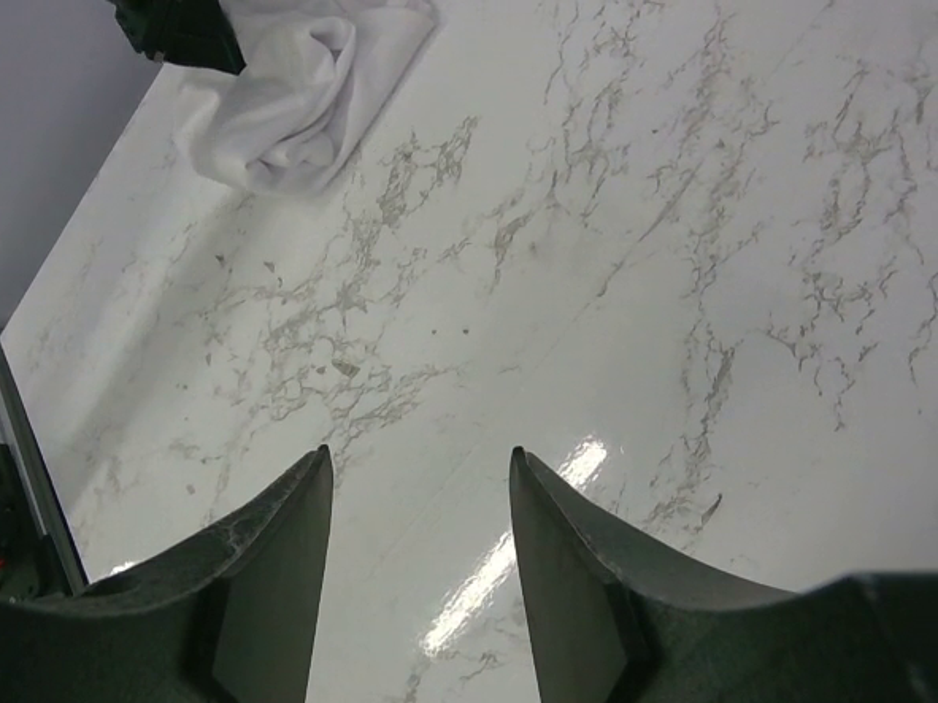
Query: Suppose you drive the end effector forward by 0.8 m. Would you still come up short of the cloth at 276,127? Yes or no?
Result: no
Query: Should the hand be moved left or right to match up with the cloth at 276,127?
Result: left
